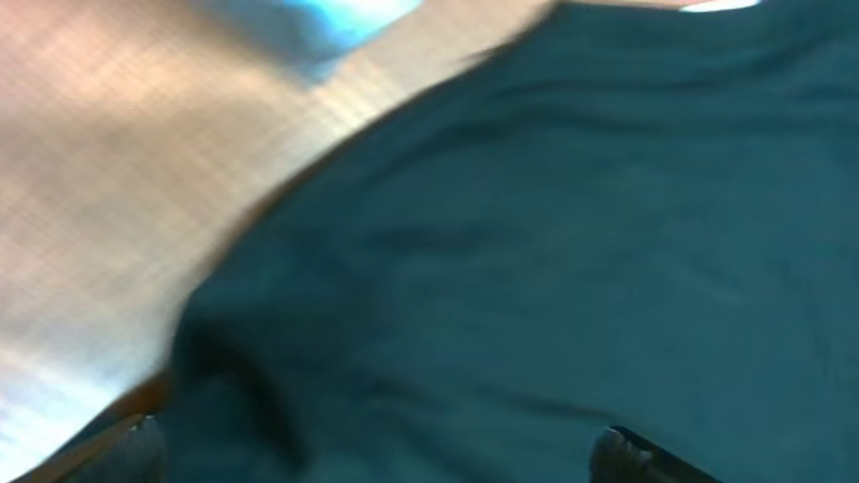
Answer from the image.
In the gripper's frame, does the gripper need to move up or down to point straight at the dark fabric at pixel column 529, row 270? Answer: down
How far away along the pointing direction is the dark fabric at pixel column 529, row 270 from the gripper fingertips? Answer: about 12.7 cm
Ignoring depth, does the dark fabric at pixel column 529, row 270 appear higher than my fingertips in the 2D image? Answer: yes
